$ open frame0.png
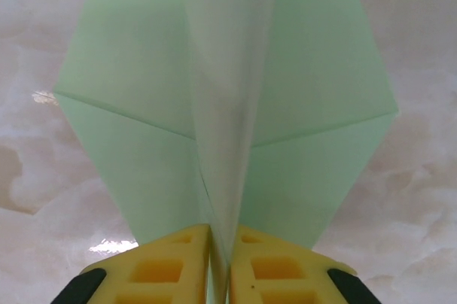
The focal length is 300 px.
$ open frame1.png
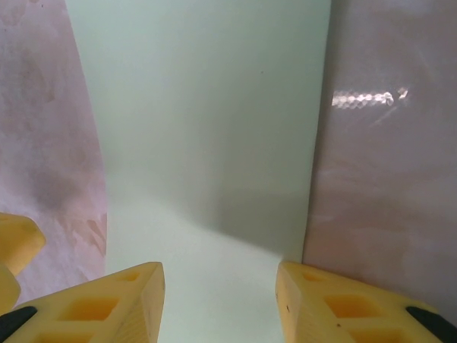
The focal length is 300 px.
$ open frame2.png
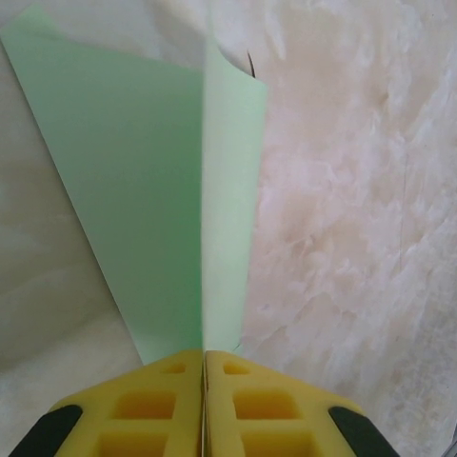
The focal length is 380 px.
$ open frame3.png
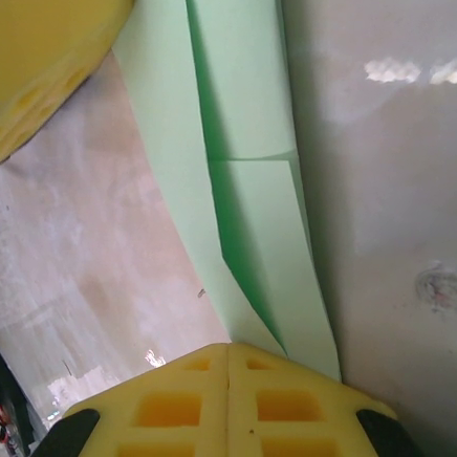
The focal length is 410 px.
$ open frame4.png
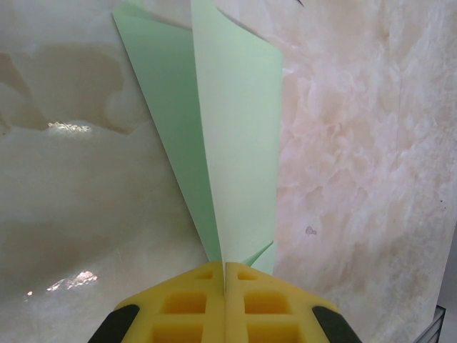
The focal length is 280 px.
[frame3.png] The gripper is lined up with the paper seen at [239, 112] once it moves 0.1cm right and 5.7cm up.
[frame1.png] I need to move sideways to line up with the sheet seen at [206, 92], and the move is 0.5cm left.
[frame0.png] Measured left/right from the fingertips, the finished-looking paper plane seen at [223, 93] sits 0.2cm right.
